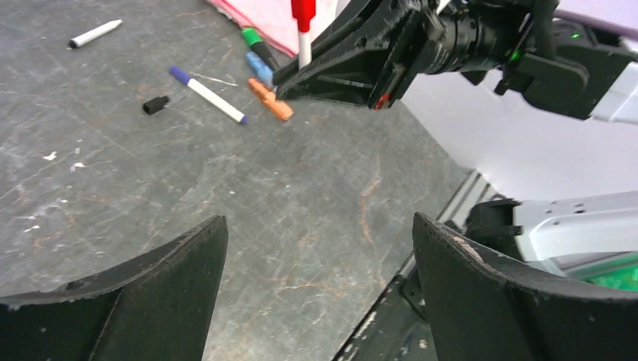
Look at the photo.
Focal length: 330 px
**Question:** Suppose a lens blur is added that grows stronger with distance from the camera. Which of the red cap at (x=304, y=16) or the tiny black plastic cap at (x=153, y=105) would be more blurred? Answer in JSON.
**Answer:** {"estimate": "the tiny black plastic cap"}

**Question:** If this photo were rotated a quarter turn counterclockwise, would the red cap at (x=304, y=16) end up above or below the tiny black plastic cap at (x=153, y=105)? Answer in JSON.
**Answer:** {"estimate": "above"}

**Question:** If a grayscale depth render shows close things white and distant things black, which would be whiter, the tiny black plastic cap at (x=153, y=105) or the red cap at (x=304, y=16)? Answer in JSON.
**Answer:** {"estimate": "the red cap"}

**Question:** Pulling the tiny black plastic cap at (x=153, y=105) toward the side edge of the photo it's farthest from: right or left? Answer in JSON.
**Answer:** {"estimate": "right"}

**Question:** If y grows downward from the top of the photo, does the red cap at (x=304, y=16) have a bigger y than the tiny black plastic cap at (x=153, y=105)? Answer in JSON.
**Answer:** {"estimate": "no"}

